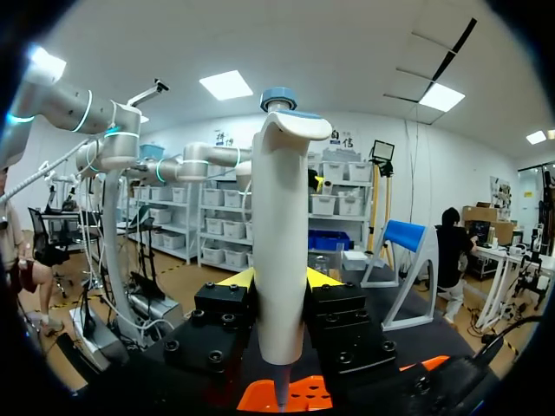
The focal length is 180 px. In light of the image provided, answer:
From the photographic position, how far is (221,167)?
247.7cm

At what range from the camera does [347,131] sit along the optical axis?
260.0 cm

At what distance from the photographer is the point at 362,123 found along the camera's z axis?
8.364 feet

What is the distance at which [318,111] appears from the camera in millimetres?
2722

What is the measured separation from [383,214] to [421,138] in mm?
1549

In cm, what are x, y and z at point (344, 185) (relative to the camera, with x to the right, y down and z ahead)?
(83.6, -21.7, 230.7)

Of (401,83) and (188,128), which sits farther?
(188,128)

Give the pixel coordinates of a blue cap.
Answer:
(277, 94)

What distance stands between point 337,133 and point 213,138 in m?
2.193

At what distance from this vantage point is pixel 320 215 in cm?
211.7

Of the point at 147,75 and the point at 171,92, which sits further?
the point at 171,92

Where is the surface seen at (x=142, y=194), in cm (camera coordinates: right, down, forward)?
(-275.7, -15.6, 288.4)

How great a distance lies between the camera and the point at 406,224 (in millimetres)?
438

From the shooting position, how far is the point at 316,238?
2091 mm

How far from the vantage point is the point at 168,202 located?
2.641 metres

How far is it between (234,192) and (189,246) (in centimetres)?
122.9

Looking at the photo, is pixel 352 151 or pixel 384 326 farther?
pixel 352 151

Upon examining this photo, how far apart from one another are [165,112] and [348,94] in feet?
10.503
